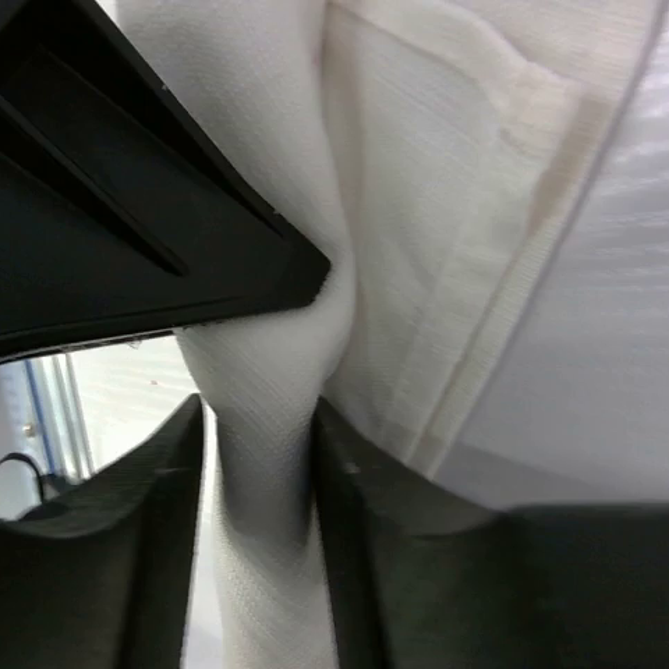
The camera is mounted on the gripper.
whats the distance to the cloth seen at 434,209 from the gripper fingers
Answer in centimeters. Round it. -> 7 centimetres.
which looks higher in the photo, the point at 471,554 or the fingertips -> The fingertips.
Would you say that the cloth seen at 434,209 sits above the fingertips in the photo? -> Yes.
